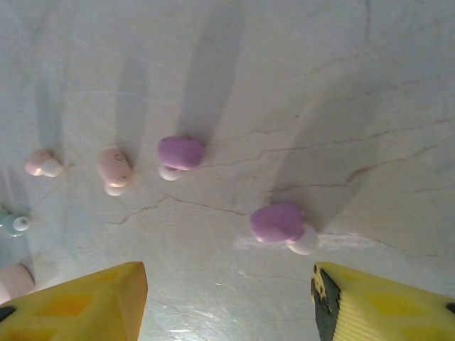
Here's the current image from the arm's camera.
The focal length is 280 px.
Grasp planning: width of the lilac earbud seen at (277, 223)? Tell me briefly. Probably around 16 mm.
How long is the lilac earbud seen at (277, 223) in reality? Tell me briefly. Approximately 27 mm.
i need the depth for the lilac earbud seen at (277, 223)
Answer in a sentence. I'd say 108 mm.
